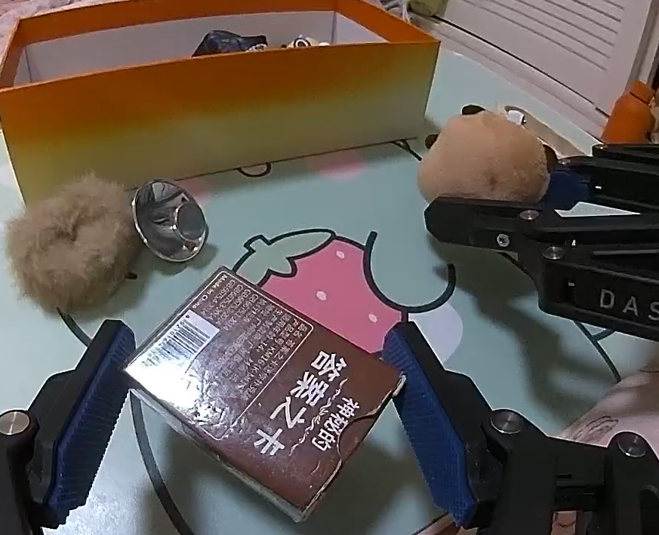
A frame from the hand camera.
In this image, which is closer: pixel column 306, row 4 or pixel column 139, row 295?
pixel column 139, row 295
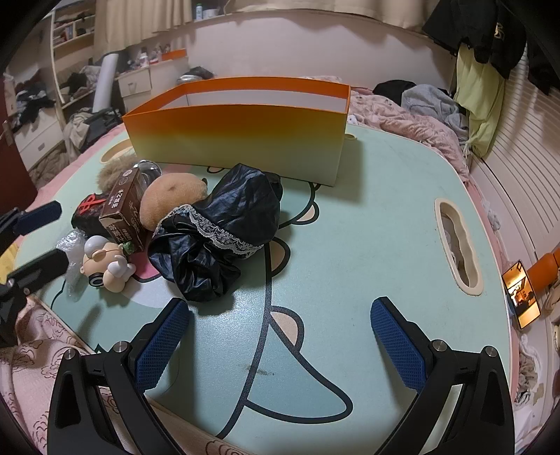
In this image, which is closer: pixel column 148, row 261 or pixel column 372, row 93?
pixel column 148, row 261
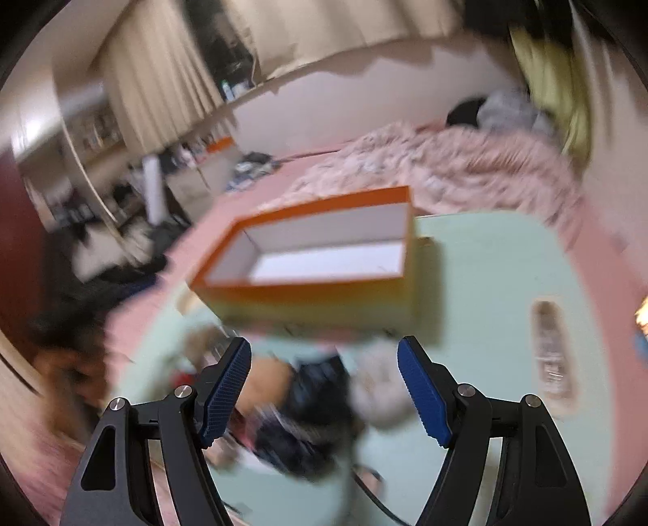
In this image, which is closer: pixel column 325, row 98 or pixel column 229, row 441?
pixel column 229, row 441
